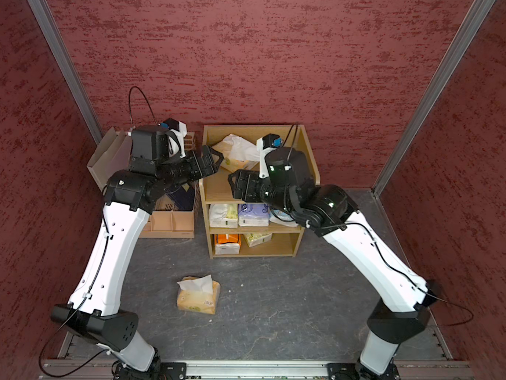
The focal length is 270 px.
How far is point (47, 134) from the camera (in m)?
0.777
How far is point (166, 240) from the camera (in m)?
1.055
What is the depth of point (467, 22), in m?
0.747
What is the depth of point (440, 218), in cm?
89.4
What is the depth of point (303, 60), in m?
0.839
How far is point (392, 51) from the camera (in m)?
0.823
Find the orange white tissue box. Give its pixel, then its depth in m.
(226, 244), 0.945 m
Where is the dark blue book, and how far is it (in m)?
(182, 201), 1.064 m
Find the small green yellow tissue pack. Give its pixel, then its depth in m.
(261, 238), 0.989 m
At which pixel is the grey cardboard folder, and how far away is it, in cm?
(95, 166), 86.9 cm
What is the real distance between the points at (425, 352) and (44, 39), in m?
1.461
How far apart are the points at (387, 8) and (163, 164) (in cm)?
75.5
